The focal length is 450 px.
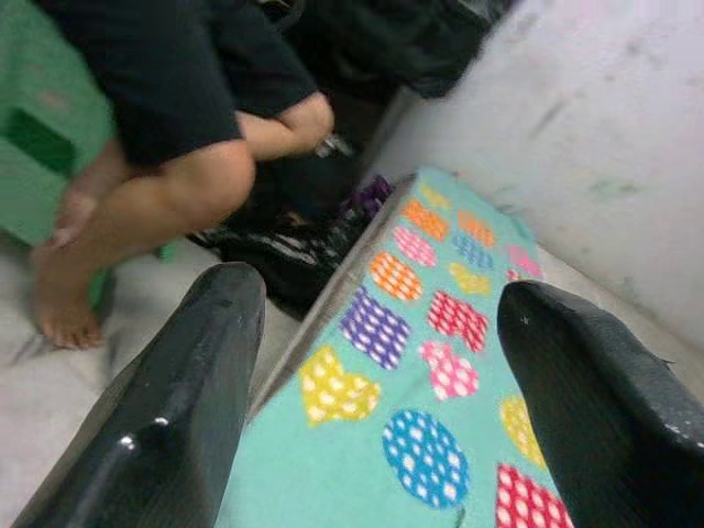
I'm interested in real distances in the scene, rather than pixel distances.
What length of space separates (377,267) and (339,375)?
0.298 metres

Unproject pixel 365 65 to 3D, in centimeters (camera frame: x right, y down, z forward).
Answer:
(2.1, -48.8, 108.4)

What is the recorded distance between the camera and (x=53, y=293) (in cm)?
79.3

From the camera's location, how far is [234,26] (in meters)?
0.817

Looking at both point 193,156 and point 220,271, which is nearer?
point 220,271

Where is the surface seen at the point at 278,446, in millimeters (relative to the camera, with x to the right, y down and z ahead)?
(-81, 187, 457)

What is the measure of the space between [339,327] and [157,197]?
32.3cm

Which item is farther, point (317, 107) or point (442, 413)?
point (317, 107)

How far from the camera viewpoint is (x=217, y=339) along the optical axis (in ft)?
0.224

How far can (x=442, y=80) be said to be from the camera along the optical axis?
3.591ft

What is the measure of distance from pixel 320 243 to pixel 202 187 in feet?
1.850

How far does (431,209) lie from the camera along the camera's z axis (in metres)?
1.193

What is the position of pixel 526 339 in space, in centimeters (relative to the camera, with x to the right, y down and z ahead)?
(3.4, 1.5, 9.0)

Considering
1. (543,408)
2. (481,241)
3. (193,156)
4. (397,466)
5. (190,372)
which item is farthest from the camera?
(481,241)

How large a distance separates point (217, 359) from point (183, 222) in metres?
0.643

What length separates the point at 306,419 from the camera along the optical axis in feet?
1.635

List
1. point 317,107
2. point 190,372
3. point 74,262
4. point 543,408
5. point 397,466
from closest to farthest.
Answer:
point 190,372
point 543,408
point 397,466
point 74,262
point 317,107

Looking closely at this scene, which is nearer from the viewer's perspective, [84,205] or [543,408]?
[543,408]

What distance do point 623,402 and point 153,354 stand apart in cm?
6.6

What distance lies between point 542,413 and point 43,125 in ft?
3.080

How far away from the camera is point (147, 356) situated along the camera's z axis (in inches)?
2.54

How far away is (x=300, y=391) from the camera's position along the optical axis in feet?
1.720

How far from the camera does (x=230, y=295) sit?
8.0cm
